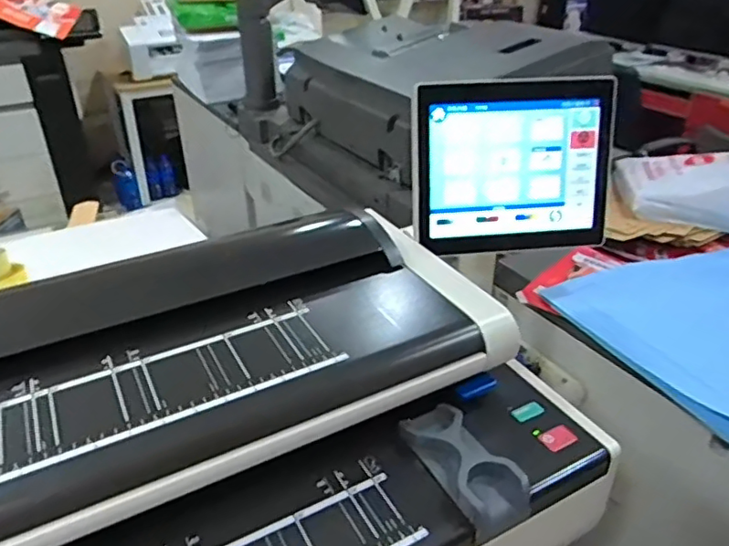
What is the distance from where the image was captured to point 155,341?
22.23 inches

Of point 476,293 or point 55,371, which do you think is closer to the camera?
point 55,371

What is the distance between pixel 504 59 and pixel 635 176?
0.383 m

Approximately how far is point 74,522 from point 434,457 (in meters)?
0.296

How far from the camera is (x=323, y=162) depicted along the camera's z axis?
149.4 cm

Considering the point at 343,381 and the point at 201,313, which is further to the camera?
the point at 201,313

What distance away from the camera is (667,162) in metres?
1.222

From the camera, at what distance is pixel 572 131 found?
82.3 cm

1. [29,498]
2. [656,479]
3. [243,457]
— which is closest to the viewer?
[29,498]

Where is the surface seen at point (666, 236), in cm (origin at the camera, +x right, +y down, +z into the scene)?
(53.9, -6.4, 106.6)

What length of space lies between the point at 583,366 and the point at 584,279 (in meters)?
0.135

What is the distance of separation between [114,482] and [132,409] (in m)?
0.060

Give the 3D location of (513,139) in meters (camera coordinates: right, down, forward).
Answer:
(0.203, -0.182, 0.812)

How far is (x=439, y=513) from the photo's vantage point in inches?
19.70

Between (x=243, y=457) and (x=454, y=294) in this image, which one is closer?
(x=243, y=457)

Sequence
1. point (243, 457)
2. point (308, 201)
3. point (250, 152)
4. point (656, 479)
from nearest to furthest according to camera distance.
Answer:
1. point (243, 457)
2. point (656, 479)
3. point (308, 201)
4. point (250, 152)

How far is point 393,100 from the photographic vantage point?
4.063 feet

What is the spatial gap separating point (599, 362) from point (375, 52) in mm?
1003

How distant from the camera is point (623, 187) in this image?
115.5 centimetres

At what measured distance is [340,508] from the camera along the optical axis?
0.511 metres

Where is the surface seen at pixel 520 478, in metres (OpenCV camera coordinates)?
(0.132, 0.175, 0.507)

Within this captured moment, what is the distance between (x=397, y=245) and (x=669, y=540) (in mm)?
605

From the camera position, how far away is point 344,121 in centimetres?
141.2
